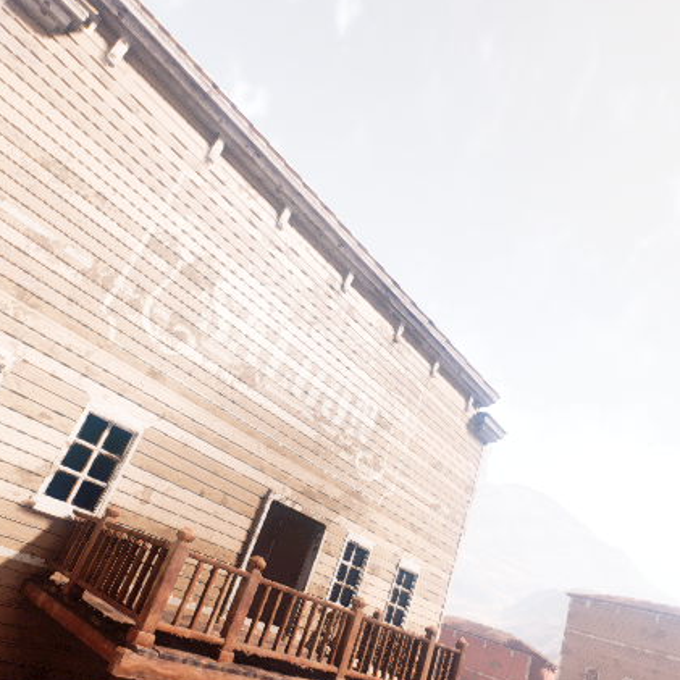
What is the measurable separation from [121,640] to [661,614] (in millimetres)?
31623

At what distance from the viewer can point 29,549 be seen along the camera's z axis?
265 inches

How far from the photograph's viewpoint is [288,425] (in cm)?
1005

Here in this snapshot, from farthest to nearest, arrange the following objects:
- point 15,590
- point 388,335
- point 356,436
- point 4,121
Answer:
point 388,335 > point 356,436 > point 4,121 > point 15,590

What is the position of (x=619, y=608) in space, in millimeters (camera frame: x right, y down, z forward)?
(16197, 15599, 27832)

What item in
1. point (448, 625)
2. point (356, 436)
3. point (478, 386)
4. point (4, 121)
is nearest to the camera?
point (4, 121)

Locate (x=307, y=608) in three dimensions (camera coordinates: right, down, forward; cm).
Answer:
(-65, 544, 982)

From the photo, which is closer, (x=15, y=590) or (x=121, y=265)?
(x=15, y=590)

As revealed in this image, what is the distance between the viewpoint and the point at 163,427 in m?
8.28

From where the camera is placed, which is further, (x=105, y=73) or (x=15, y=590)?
(x=105, y=73)

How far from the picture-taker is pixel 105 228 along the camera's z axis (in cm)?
810

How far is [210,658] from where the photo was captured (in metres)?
5.08

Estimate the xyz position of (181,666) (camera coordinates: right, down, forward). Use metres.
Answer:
(-1.53, 3.17, 4.67)

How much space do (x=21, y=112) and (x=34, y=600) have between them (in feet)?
21.1

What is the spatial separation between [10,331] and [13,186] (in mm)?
1959

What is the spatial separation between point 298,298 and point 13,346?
16.8 ft

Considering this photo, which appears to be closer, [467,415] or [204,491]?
[204,491]

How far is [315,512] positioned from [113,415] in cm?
453

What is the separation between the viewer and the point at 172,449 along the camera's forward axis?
8.31 m

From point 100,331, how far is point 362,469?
20.3 feet

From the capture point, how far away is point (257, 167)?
10.1m

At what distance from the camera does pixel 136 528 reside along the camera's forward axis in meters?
7.73

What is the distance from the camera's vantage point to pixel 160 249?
8683 millimetres
